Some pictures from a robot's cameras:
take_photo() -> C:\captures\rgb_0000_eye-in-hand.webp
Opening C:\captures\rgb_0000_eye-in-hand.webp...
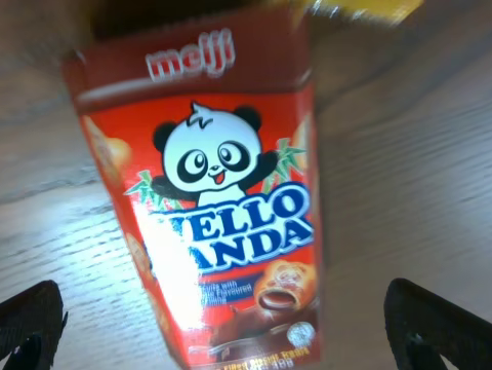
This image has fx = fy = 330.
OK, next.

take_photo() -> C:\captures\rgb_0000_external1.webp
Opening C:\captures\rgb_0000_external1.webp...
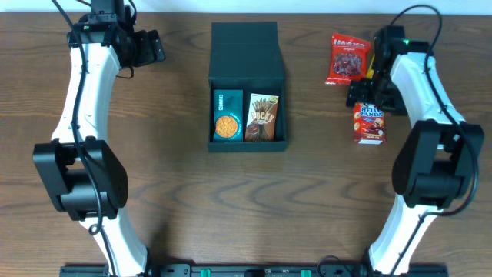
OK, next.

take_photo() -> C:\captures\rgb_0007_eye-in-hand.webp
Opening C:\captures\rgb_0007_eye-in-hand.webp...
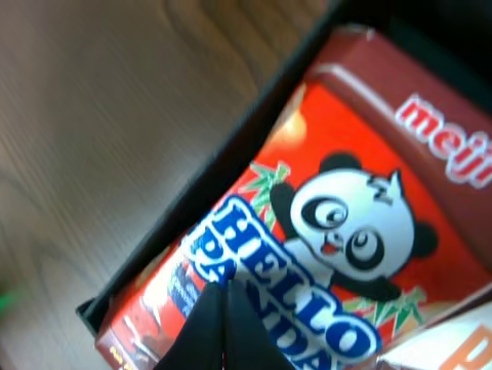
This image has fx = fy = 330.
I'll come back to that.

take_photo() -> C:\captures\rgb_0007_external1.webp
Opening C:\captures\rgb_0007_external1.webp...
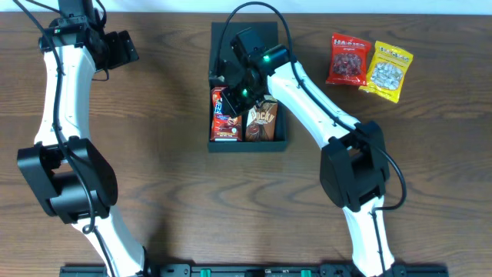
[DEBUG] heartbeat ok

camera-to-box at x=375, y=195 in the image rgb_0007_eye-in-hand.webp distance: 0.09 meters
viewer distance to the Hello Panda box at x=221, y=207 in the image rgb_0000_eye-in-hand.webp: 0.11 meters
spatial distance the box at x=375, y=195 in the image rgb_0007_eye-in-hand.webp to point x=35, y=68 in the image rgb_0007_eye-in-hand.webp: 0.27 meters
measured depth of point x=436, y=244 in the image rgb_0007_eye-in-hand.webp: 0.08 meters
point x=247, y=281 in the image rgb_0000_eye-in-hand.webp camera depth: 0.12 meters
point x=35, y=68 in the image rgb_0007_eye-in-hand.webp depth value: 0.24 meters
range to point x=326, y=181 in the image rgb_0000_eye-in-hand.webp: 0.16 meters
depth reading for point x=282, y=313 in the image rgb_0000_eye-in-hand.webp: 0.13 meters
